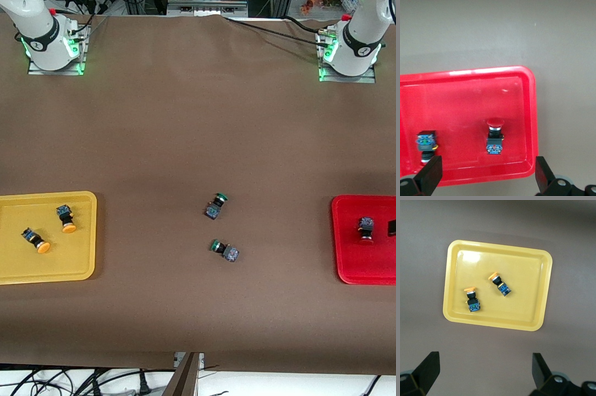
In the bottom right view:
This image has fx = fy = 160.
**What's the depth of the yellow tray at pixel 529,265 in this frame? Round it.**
Roughly 53 cm

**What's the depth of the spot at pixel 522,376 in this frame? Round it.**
Roughly 57 cm

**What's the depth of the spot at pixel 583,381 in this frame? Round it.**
Roughly 57 cm

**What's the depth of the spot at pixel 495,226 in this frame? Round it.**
Roughly 52 cm

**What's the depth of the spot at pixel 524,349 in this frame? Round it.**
Roughly 56 cm

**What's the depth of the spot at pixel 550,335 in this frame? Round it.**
Roughly 55 cm

